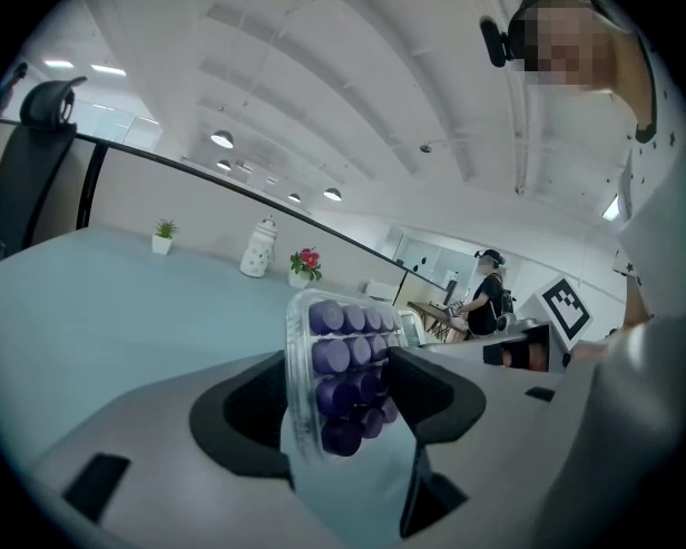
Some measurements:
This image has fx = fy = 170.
How far does the surface at x=217, y=204 lie from the point of view of this shot (feet)?
Depth: 1.5ft.
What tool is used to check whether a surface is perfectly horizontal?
A spirit level
If you measured straight from the surface at x=211, y=332 to the point at x=340, y=364 with a ruler, what would you get (feet)?
About 0.8ft, straight-line.
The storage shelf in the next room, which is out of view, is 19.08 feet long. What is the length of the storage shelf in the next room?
The storage shelf is 19.08 feet long.
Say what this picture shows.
It shows a wide-angle view of a gripper holding a clear case of purple pieces over a table in a bright indoor workspace.
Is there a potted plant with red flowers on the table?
Yes, a pot with red flowers stands on the table.
How far does the camera sit from the surface at x=433, y=258 (feet)?
The depth is 15.9ft.
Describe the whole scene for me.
A gripper with black jaws holds a clear plastic case of purple cylindrical pieces above a pale blue table. Along the table's back partition are a small green plant, a whitish bottle and a pot of red flowers. Behind it is a bright white room with hanging lamps, where a person in dark clothes stands by another table.
Is the point at x=340, y=364 further back in the scene than the surface at x=345, y=140? Return a boolean.
False
